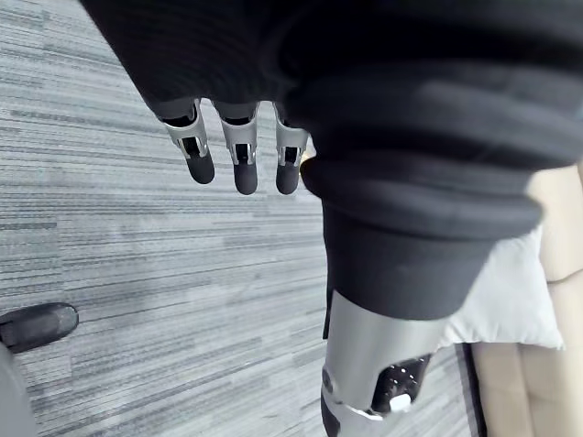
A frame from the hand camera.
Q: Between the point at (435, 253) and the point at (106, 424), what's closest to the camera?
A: The point at (435, 253) is nearer the lens.
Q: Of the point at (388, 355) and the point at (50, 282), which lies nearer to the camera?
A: The nearer one is the point at (388, 355).
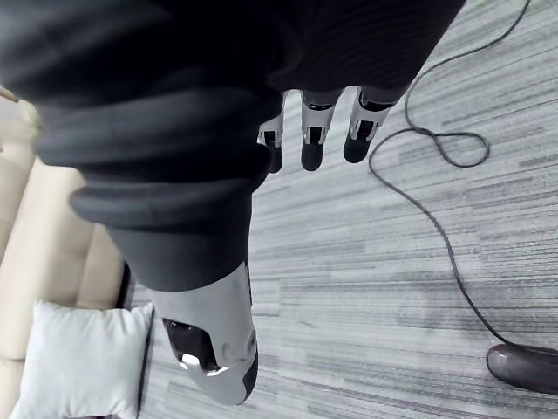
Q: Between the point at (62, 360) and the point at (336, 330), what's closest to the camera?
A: The point at (336, 330) is nearer the lens.
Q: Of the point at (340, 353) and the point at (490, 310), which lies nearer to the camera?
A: The nearer one is the point at (490, 310).
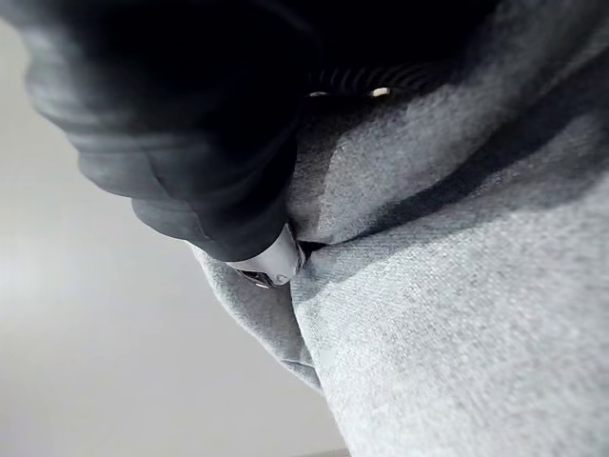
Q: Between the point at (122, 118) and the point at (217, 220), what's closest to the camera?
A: The point at (122, 118) is nearer the lens.
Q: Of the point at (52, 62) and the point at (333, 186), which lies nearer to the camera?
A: The nearer one is the point at (52, 62).
